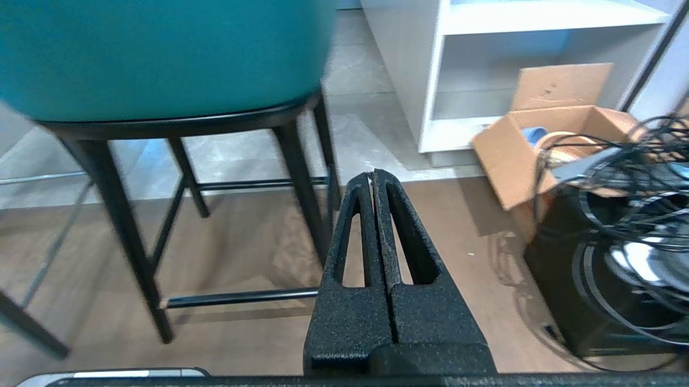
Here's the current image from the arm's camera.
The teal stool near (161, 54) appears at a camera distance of 12.5 inches.
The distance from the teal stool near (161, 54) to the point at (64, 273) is 34.2 inches.
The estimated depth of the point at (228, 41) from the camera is 12.5 inches.
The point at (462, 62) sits 48.8 inches from the camera.
